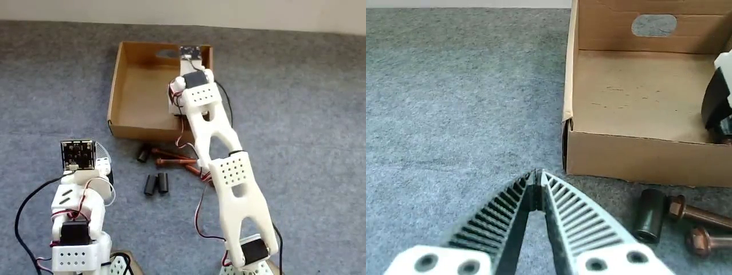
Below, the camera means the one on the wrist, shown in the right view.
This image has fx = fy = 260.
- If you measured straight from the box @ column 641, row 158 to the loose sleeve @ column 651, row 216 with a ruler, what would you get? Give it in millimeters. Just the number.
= 39
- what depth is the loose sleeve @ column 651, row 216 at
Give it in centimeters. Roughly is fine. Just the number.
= 17
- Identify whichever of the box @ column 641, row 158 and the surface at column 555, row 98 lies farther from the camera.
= surface at column 555, row 98
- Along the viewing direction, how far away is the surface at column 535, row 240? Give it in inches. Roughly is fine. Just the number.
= 7
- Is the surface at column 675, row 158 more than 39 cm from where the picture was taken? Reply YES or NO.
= NO
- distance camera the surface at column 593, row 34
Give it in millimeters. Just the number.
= 286
